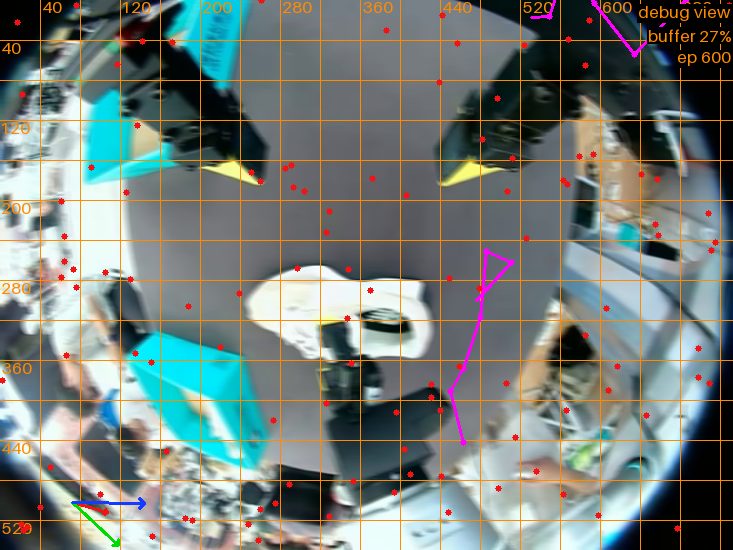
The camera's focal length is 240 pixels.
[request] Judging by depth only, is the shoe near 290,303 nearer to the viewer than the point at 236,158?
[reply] No.
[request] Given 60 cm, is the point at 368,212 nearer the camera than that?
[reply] Yes.
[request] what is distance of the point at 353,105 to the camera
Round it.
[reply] ~30 cm.
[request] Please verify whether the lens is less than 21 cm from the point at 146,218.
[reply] No.
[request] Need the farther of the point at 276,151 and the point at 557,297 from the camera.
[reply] The point at 557,297.
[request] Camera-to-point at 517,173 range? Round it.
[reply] ~30 cm.
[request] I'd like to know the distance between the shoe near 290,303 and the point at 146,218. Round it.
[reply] ~41 cm.
